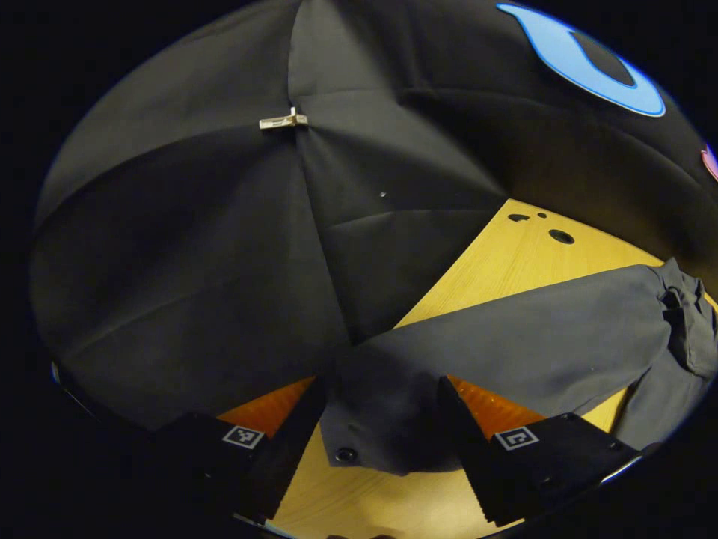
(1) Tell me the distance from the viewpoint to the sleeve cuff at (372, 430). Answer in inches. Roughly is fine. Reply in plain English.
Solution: The depth of the sleeve cuff at (372, 430) is 5 in.
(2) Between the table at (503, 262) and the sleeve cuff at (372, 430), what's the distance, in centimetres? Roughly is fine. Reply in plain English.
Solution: From the table at (503, 262) to the sleeve cuff at (372, 430) it is 30 cm.
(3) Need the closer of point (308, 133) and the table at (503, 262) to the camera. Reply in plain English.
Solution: In the depth comparison of point (308, 133) and the table at (503, 262), the closer one is the table at (503, 262).
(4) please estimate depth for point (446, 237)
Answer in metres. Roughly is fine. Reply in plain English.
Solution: Along the camera's viewing axis, point (446, 237) is 0.56 m out.
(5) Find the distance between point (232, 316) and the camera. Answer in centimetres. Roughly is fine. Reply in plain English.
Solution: Point (232, 316) is at a depth of 44 cm.
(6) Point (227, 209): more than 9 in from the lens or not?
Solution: Yes
